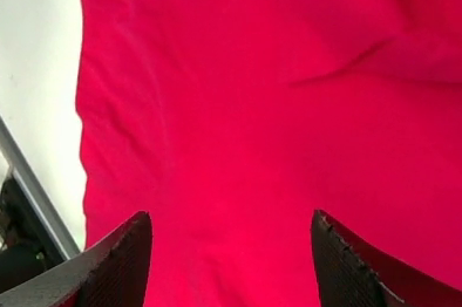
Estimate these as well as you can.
* **forward distance from the jaw tips along the tool axis to the red cloth @ (270, 39) (millimetres):** 132
* **sideways offset of the red cloth @ (270, 39) from fingertips (millimetres; count right as positive):** 20
